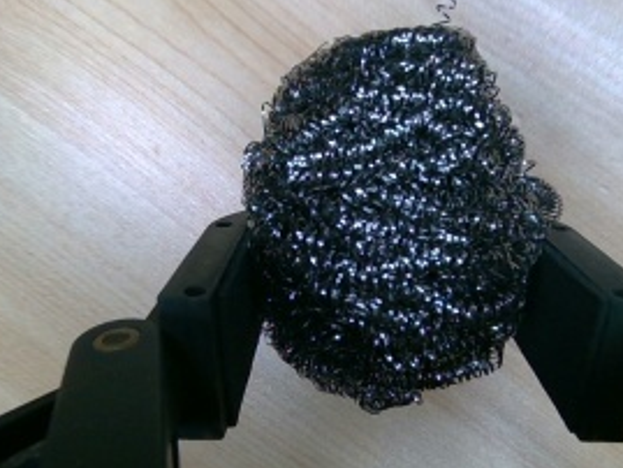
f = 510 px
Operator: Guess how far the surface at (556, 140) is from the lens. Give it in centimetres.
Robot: Approx. 13.5 centimetres.
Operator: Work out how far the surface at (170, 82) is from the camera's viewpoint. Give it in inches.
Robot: Approx. 5.9 inches.
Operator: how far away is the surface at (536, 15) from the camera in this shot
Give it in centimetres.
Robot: Approx. 13.1 centimetres.
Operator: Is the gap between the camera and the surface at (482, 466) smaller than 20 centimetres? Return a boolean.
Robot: True
